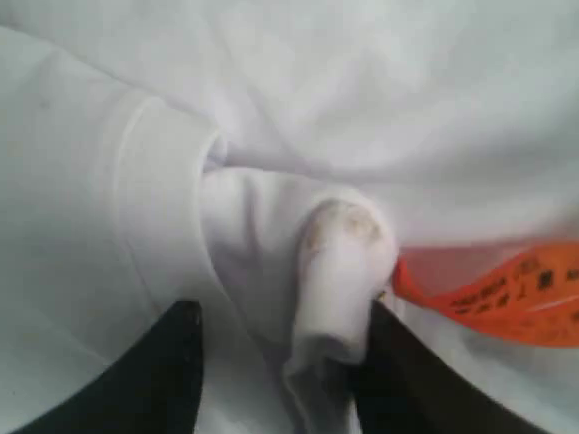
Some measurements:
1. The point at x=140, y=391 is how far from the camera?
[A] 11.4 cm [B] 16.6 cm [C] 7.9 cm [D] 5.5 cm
C
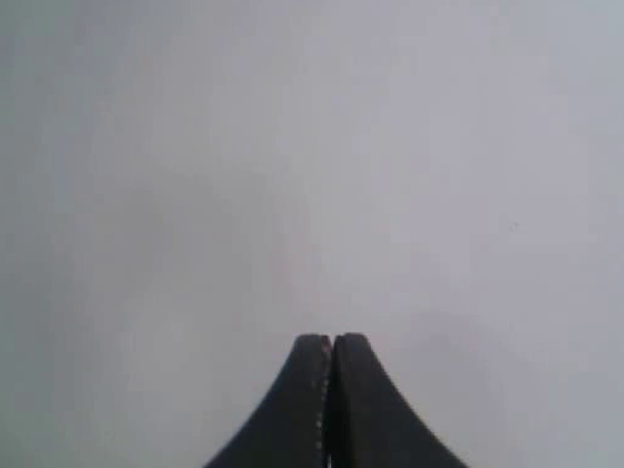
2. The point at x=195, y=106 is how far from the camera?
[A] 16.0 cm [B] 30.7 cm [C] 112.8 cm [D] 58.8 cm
B
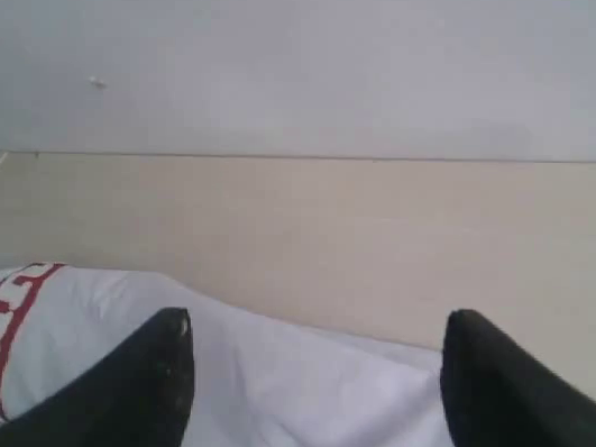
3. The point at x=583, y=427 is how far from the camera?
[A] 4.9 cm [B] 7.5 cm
B
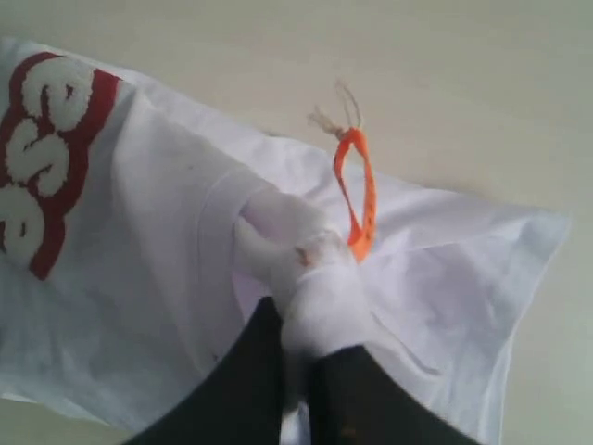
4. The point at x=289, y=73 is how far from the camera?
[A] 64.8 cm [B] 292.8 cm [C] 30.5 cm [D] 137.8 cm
C
